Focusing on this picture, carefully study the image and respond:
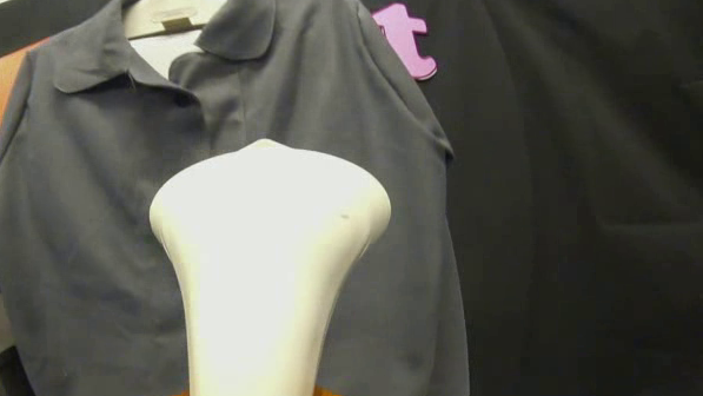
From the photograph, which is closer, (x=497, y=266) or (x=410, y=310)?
(x=410, y=310)

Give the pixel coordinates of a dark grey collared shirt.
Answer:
(144, 192)

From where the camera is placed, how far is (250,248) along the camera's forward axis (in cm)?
11.6

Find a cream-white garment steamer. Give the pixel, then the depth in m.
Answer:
(260, 285), 0.111 m

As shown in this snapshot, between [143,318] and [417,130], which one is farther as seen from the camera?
[417,130]

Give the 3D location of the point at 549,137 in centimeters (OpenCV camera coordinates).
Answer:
(64.2, -22.6, 110.3)

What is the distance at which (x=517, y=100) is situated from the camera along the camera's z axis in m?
1.165

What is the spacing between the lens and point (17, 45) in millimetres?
789

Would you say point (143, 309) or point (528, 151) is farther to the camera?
point (528, 151)

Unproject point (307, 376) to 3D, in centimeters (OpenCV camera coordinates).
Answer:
(-1.0, 6.1, 10.5)

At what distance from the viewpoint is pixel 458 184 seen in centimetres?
110.1

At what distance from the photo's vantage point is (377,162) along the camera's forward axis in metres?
0.327

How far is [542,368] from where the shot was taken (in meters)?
1.040

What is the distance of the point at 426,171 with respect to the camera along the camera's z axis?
12.85 inches

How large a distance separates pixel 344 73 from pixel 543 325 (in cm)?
113.1

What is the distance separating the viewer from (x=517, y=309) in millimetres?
1125

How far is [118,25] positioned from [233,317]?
1.211 feet

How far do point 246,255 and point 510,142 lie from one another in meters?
1.189

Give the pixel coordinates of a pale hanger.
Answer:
[176, 4]

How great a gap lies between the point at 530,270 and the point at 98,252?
4.016 feet
